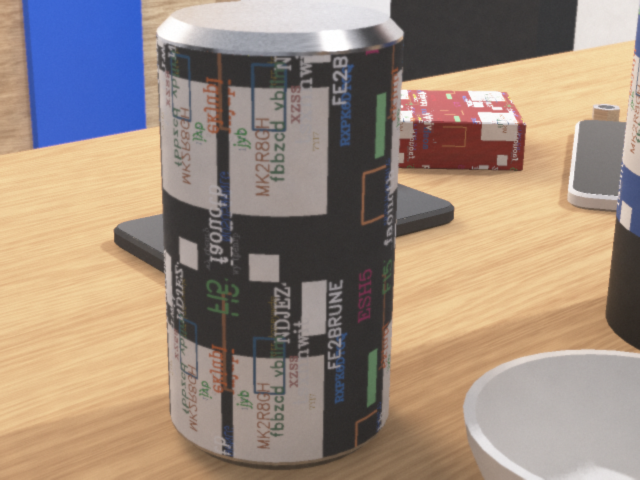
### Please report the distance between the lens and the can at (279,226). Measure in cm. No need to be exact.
About 28 cm from the camera.

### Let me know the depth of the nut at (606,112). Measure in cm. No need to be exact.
Depth: 70 cm.

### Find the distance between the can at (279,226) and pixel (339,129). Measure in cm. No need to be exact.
Somewhere around 3 cm.

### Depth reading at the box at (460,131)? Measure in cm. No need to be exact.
It's 59 cm away.

